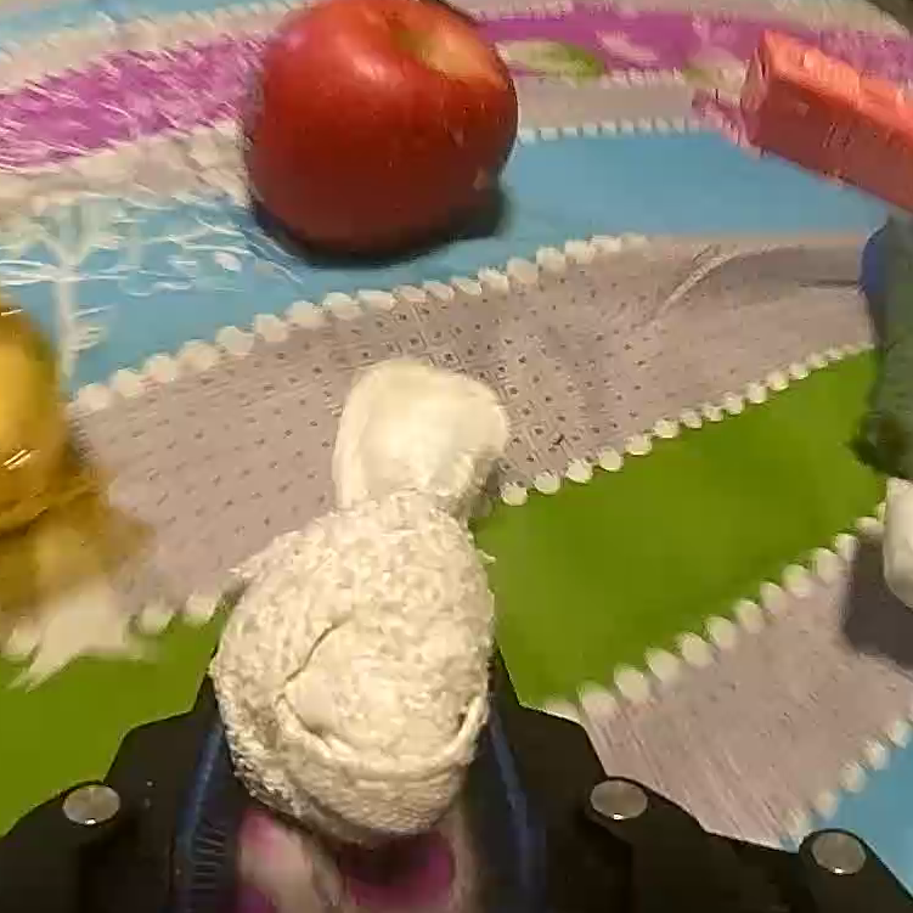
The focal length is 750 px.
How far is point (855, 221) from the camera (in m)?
0.232
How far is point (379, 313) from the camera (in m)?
0.188
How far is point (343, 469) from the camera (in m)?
0.148
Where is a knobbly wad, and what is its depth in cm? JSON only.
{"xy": [364, 653], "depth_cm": 8.9}
